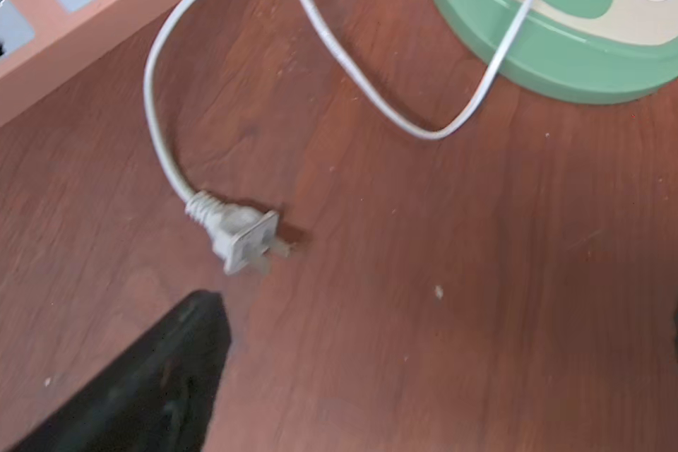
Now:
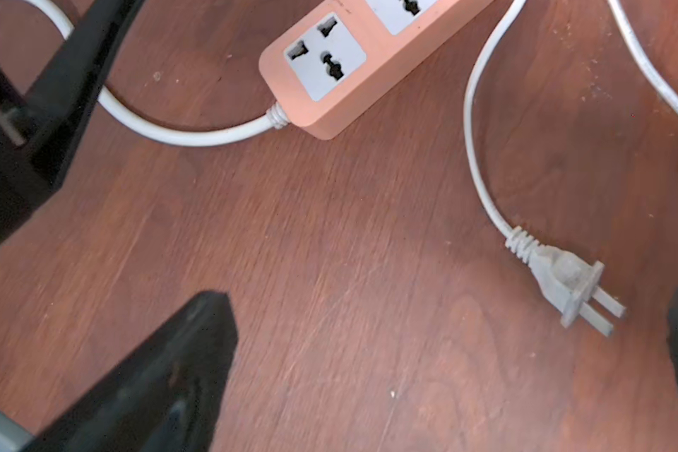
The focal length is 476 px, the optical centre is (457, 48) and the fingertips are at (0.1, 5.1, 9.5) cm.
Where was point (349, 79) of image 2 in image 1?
[10, 57]
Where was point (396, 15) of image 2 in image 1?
out of view
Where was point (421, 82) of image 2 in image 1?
[116, 64]
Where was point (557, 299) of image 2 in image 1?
[223, 250]
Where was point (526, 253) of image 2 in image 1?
[203, 214]
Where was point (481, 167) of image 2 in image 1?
[168, 139]
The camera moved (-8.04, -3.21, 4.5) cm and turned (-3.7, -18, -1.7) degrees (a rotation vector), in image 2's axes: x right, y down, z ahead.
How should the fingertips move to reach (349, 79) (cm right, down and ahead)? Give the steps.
Same point in image 1: (10, 57)
Lens distortion: small
Without the rotation = (10, 57) rotated by (3.7, 18, 1.7) degrees = (233, 18)
Parallax in x = 233 − 349 = -116 px
Pixels from centre = 233 − 457 = -224 px
Depth = (focal length × move right − pixels from centre × move ahead) / parallax = (476 × (-8.04) − (-224) × 4.5) / (-116) = (-3827.04 − (-1008)) / (-116) = -2819.04 / (-116) = 24.3 cm
Right of the camera = (x − centre x) × depth / focal length = (349 − 457) × 24.3 / 476 = -5.5 cm
Down from the camera = (y − centre y) × depth / focal length = (79 − 48) × 24.3 / 476 = 1.6 cm
Offset = (right, down, depth) − fingertips = (-5.5, 1.6, 24.3) − (0.1, 5.1, 9.5) = (-5.6, -3.5, 14.8) cm
Between the fingers? no
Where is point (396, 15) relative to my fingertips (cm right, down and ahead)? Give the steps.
Same point in image 1: out of view, so can't triangulate
Depth ≈ 25.0 cm
Right of the camera = (x − centre x) × depth / focal length = (396 − 457) × 25.0 / 476 = -3.2 cm
Down from the camera = (y − centre y) × depth / focal length = (15 − 48) × 25.0 / 476 = -1.7 cm
Offset = (right, down, depth) − fingertips = (-3.2, -1.7, 25.0) − (0.1, 5.1, 9.5) = (-3.3, -6.8, 15.5) cm
Between the fingers? no
